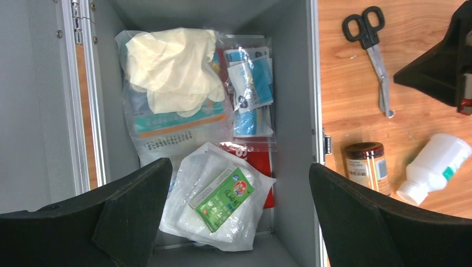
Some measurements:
Distance from the claw tips to the white plastic packet at (186, 222) is estimated at 11 cm.
Measured at the fingertips, my distance to the white bottle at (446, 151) is 31 cm.
